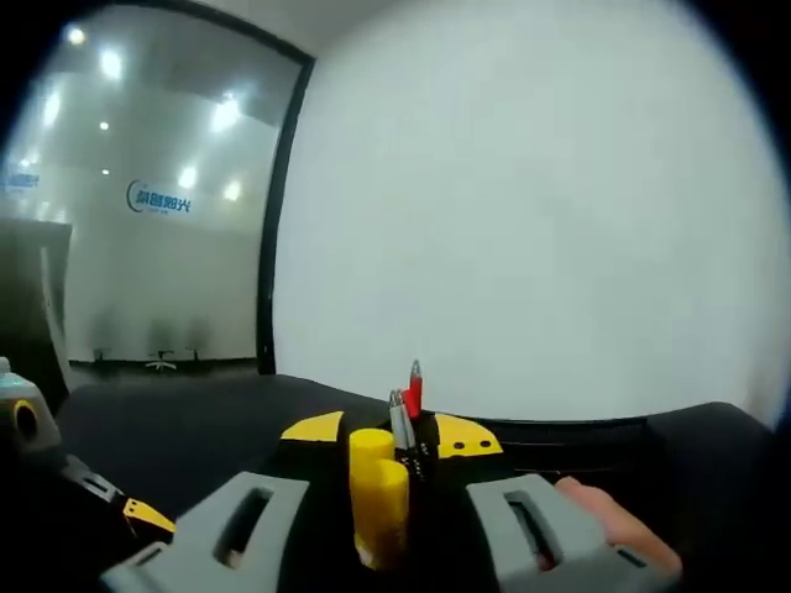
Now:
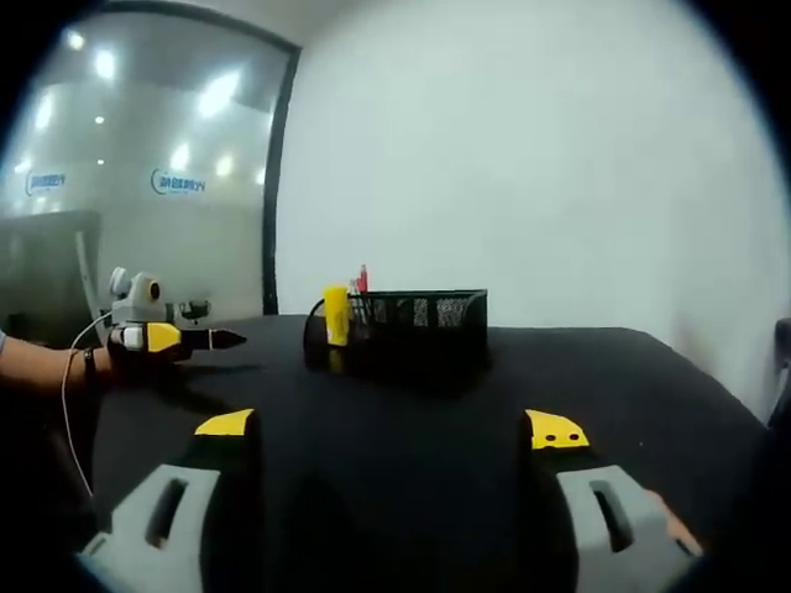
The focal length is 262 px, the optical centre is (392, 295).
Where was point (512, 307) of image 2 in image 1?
[600, 391]
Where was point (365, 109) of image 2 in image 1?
[392, 116]
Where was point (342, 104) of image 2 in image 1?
[363, 112]
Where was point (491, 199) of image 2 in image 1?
[578, 240]
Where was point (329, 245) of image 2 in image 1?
[342, 294]
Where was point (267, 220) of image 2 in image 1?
[265, 254]
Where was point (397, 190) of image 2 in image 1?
[441, 223]
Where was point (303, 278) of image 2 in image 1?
[306, 334]
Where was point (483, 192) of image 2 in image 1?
[567, 229]
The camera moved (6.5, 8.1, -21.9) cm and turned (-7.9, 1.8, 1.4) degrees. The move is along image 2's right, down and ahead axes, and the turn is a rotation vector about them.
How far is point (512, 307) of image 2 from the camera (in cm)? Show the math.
In image 1: (600, 391)
Lens distortion: too large to triangulate
Depth ≈ 56.6 cm
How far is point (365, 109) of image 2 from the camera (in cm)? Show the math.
In image 1: (392, 116)
Lens distortion: too large to triangulate
Depth ≈ 75.0 cm
